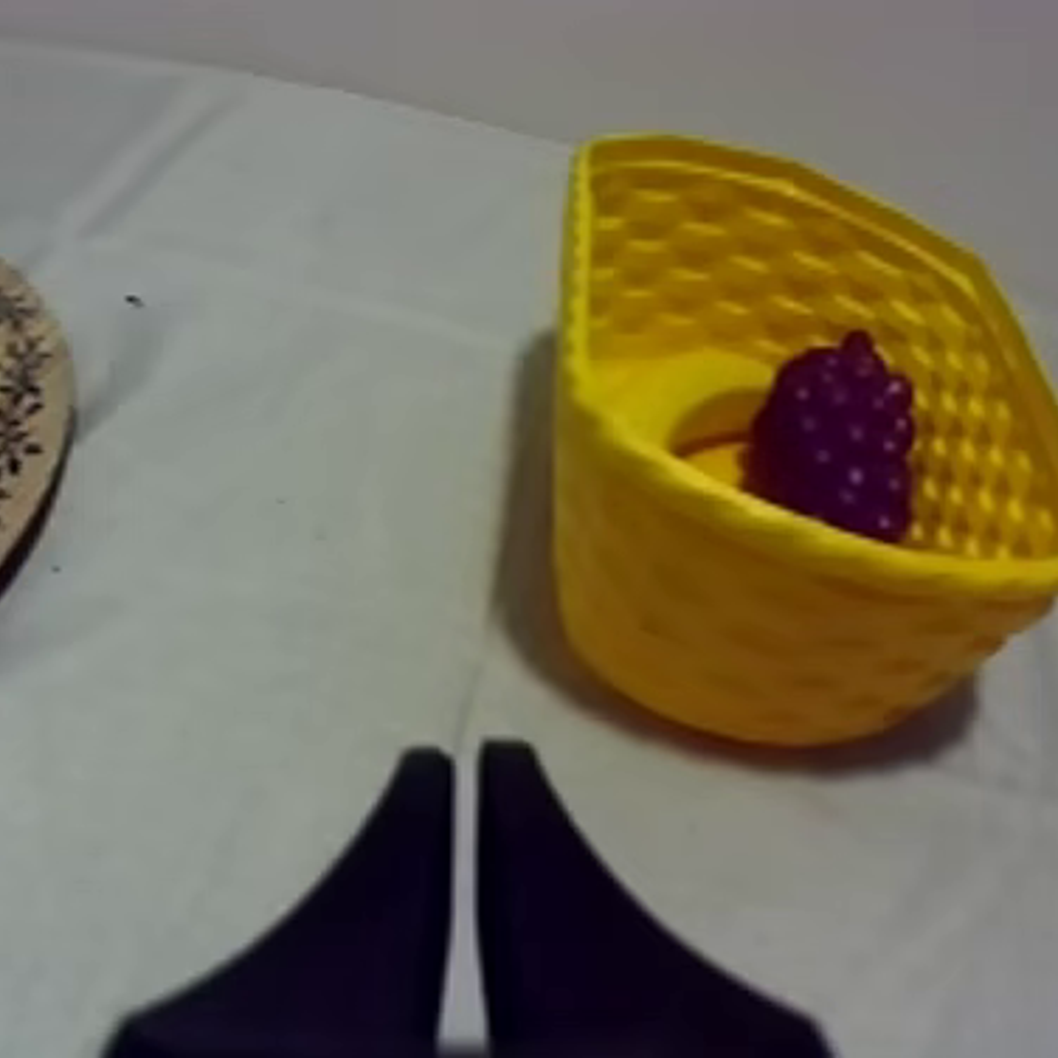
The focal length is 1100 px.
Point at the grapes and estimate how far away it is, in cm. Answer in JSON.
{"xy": [834, 437], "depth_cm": 37.6}
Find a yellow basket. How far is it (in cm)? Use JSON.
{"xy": [744, 606], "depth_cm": 28.5}
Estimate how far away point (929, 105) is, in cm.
56.6
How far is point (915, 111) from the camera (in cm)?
57.0
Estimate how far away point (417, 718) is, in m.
0.32
